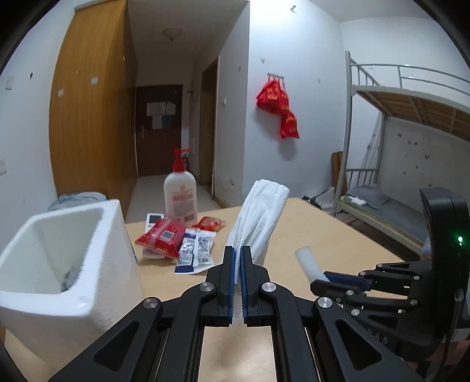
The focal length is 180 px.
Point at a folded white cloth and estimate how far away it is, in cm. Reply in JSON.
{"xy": [260, 214], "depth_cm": 15.8}
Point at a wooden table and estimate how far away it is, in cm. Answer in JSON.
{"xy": [323, 235], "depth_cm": 44.5}
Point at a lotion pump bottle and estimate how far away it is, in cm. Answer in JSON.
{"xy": [180, 200], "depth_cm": 41.5}
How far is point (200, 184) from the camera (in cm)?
320.0
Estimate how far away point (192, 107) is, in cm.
319.5
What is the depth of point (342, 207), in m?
1.450
